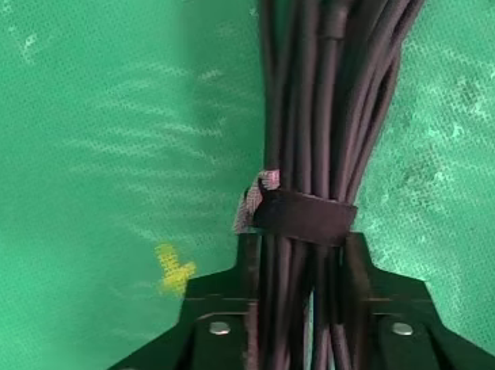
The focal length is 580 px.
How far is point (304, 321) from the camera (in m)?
0.15
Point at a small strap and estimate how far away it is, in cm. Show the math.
Location: (300, 216)
Endpoints: (258, 206), (351, 228)
Size in pixels = √((351 - 258)² + (228 - 206)²) = 96 px
Actual size ≈ 2.4 cm
Depth = focal length × actual size / size in pixels = 580 × 2.4 / 96 = 14.5 cm
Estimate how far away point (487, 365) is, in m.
0.11
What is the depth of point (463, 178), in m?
0.17
